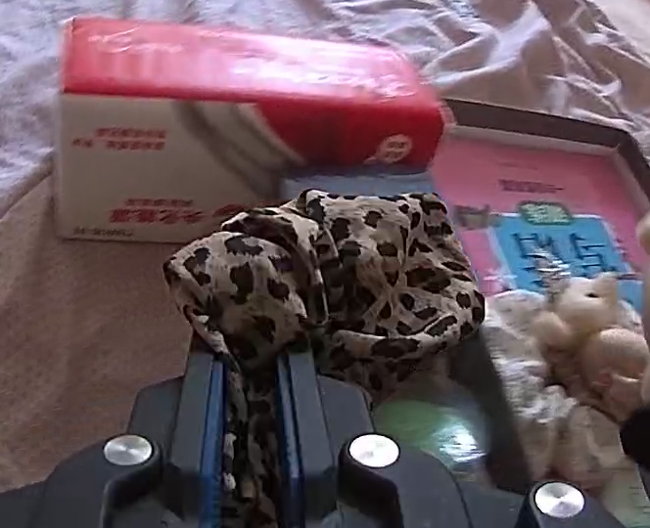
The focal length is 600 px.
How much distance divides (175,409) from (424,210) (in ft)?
0.28

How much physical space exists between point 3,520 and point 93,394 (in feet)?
0.55

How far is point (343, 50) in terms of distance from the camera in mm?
287

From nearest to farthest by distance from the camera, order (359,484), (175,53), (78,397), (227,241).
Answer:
(359,484) → (227,241) → (78,397) → (175,53)

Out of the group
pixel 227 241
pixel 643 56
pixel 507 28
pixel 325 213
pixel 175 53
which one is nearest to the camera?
pixel 227 241

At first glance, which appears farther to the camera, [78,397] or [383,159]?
[383,159]

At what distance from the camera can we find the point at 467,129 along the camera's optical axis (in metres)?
0.39

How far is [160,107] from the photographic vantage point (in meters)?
0.22

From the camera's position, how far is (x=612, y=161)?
44.6 cm

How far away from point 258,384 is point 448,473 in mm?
44

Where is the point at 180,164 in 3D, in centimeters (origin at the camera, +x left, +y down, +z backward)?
(6.1, -4.1, -24.5)

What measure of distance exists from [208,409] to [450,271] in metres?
0.07

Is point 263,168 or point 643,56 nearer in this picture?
point 263,168

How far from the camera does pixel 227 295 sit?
11.2 centimetres

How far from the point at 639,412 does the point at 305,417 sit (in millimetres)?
103

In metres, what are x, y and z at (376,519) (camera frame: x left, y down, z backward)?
(-0.008, 0.035, -0.077)

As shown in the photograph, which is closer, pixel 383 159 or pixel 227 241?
pixel 227 241

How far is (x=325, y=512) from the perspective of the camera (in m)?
0.08

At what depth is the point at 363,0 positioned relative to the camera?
1.601 ft

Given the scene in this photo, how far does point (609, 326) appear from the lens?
27.0 cm

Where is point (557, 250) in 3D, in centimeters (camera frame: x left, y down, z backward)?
(-14.8, -0.5, -36.4)

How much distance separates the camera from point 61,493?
71 millimetres

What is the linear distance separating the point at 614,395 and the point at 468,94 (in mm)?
250
